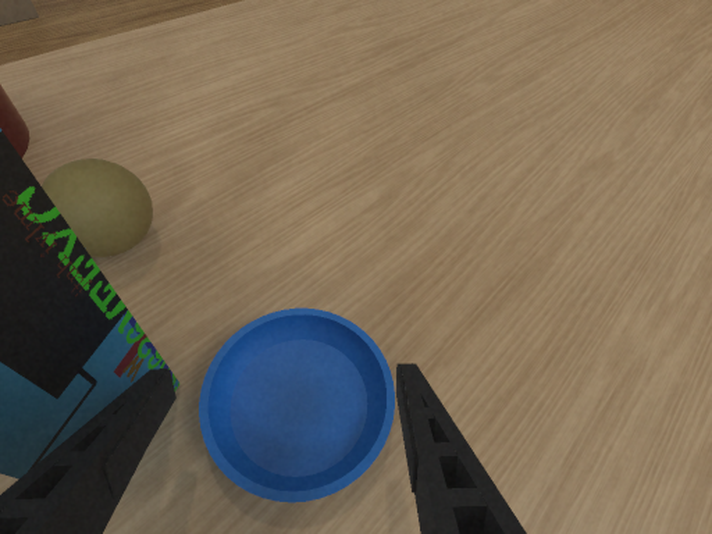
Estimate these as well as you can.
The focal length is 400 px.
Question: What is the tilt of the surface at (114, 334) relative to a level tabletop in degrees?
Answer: around 90 deg

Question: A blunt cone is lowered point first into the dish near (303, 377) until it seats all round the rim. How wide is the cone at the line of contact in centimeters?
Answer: around 6 centimetres

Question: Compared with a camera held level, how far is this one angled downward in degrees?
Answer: around 53 deg

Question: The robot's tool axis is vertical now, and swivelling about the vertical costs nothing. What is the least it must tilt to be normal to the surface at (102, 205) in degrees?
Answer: around 47 deg

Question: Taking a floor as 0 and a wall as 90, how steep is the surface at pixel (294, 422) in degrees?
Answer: around 0 deg

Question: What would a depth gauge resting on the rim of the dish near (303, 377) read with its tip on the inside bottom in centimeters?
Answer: around 1 centimetre

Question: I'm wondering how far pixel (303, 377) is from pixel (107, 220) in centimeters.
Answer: around 9 centimetres

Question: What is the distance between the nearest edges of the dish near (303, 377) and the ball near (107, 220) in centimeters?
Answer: around 6 centimetres

